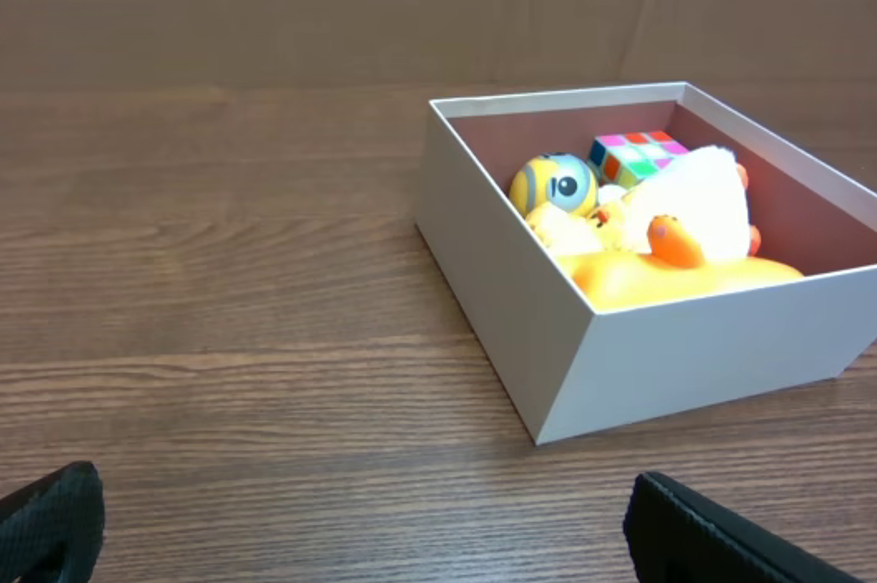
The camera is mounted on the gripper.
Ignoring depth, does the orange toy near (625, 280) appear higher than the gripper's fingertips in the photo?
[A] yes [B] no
A
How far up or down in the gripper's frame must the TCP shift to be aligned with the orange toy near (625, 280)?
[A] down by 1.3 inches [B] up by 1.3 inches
A
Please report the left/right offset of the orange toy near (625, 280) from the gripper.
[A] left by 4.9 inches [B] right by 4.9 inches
B
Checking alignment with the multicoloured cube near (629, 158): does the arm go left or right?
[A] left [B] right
B
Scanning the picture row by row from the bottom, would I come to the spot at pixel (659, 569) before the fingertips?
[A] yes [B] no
A
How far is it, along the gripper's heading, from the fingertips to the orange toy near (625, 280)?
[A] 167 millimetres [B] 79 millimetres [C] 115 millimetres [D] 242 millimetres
A
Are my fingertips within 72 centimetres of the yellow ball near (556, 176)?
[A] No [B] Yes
B
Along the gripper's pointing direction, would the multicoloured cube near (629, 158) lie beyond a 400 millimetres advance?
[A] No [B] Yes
A
